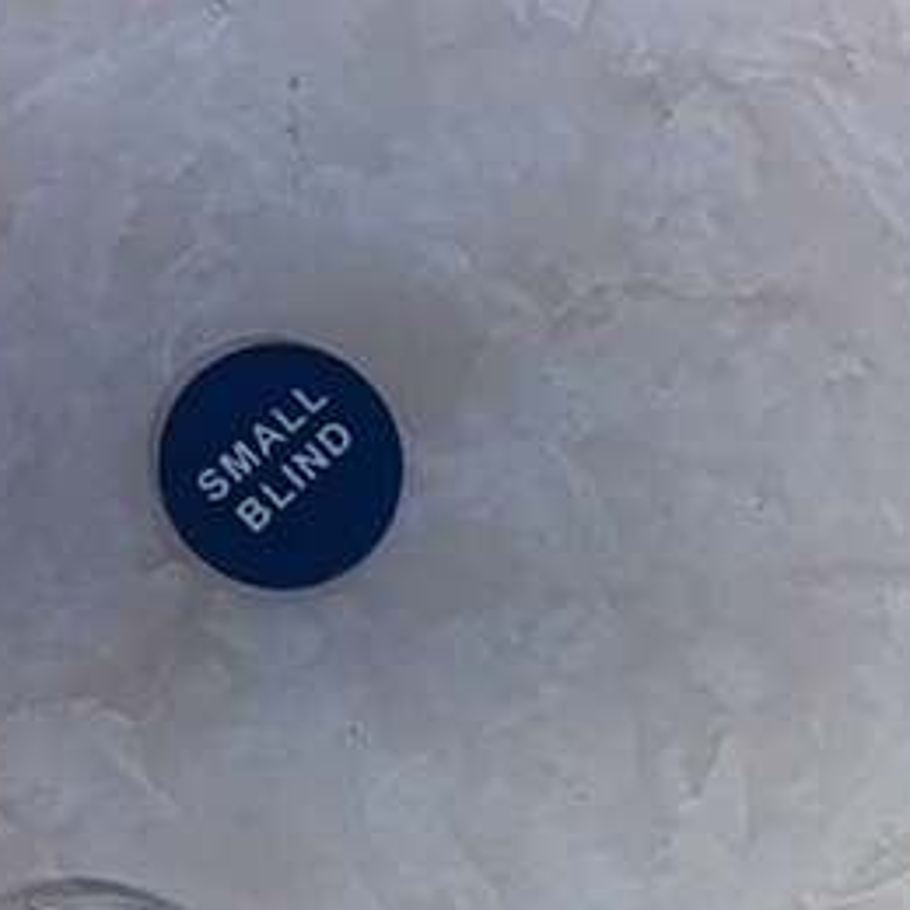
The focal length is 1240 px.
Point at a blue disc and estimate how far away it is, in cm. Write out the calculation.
Position in the image: (281, 453)
Edge pixels: (159, 467), (404, 467)
Apparent span = 404 - 159 = 245 px
True span ≈ 4.8 cm
Distance = focal length · true span / apparent span = 1240 · 4.8 / 245 = 24.3 cm
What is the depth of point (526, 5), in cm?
28.9
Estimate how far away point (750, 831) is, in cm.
24.1
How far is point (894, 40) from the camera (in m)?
0.32
